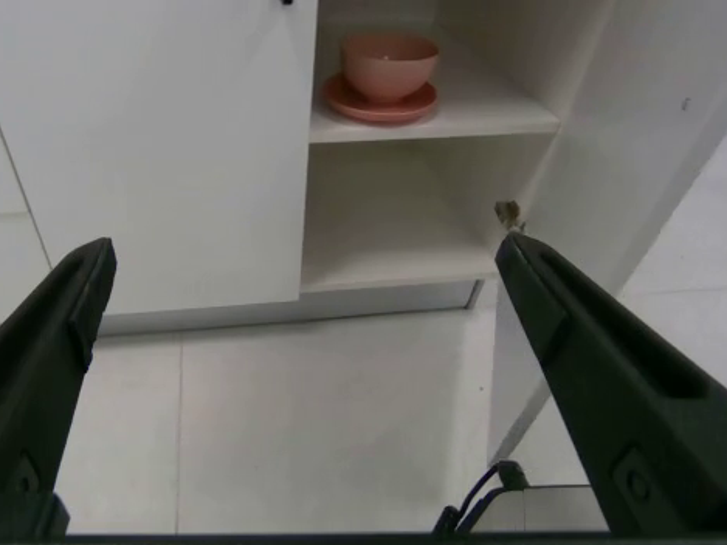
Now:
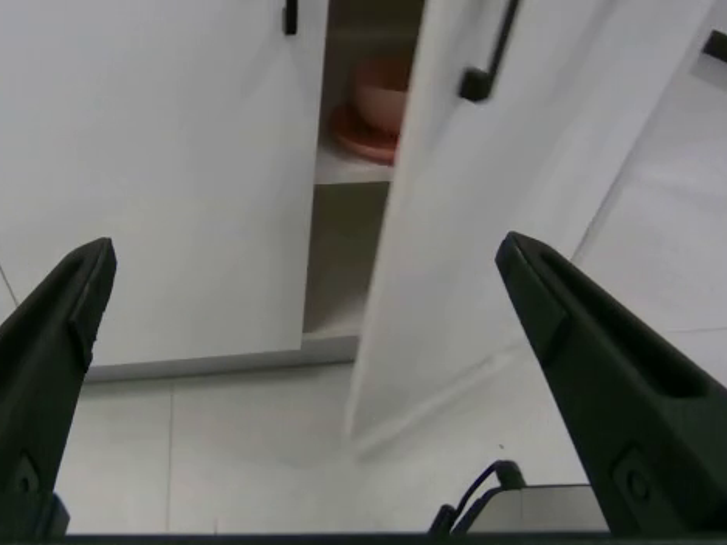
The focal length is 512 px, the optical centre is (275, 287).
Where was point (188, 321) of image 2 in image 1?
[197, 271]
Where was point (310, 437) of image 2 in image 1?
[308, 381]
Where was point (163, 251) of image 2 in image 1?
[176, 203]
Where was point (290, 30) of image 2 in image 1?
[286, 1]
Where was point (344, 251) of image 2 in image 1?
[340, 217]
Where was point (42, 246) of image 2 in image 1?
[70, 197]
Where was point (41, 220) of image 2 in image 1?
[70, 172]
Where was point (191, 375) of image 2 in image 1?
[199, 329]
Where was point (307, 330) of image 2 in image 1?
[306, 283]
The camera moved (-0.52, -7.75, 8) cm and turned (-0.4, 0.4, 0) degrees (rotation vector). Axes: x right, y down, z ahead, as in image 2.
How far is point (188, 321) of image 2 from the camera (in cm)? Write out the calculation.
In image 1: (197, 271)
Lens distortion: small
Without the rotation = (197, 271) rotated by (0.4, -0.4, 0) degrees = (193, 267)
Shift in y = 267 − 321 = -54 px
Pixels from centre = 267 − 287 = -20 px
Depth = (focal length × move down − pixels from centre × move ahead) / shift = (512 × (-7.75) − (-20) × 8) / (-54) = (-3968 − (-160)) / (-54) = -3808 / (-54) = 70.5 cm
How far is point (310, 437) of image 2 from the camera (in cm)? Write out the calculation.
In image 1: (308, 381)
Lens distortion: small
Without the rotation = (308, 381) rotated by (0.4, -0.4, 0) degrees = (304, 377)
Shift in y = 377 − 437 = -60 px
Pixels from centre = 377 − 287 = 90 px
Depth = (focal length × move down − pixels from centre × move ahead) / shift = (512 × (-7.75) − 90 × 8) / (-60) = (-3968 − 720) / (-60) = -4688 / (-60) = 78.1 cm
